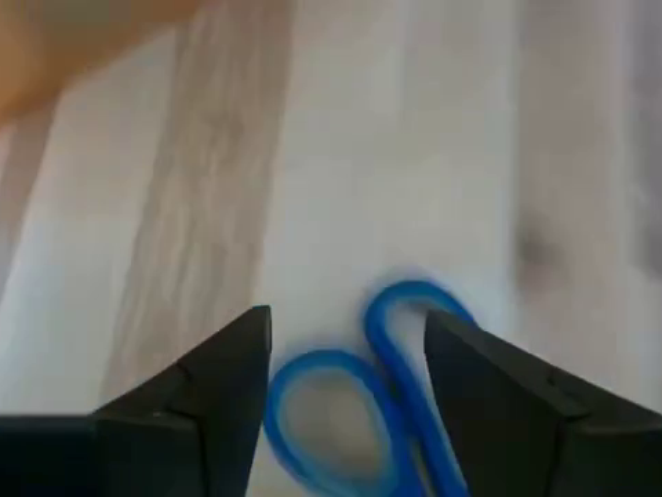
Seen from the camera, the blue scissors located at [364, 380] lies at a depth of 15cm.
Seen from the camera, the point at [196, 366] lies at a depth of 7cm.
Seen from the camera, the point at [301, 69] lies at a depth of 17cm.
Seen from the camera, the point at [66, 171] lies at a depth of 16cm.
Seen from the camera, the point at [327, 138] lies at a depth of 17cm.
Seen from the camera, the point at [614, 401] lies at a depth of 6cm.
